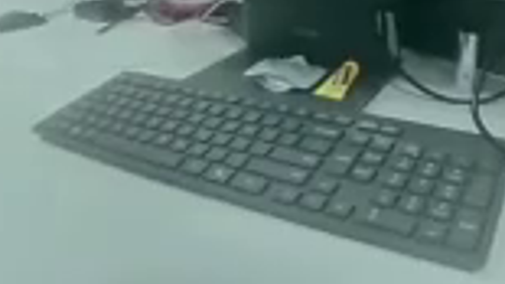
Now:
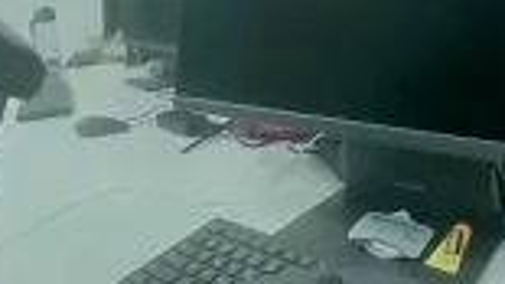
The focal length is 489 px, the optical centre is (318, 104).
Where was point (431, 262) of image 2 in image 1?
[321, 92]
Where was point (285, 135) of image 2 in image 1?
[193, 11]
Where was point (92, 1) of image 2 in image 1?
out of view
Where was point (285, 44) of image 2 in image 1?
out of view
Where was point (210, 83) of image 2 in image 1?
out of view
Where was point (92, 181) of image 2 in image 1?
[11, 61]
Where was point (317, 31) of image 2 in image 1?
out of view
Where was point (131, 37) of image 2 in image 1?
out of view
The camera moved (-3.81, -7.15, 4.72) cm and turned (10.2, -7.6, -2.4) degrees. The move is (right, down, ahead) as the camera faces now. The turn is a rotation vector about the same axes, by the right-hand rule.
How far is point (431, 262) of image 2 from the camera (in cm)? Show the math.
Same point in image 1: (321, 92)
Lens distortion: too large to triangulate
Depth by eye ≈ 44.1 cm
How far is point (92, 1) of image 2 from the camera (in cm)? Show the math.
Same point in image 1: out of view, so can't triangulate
Depth by eye ≈ 269.6 cm
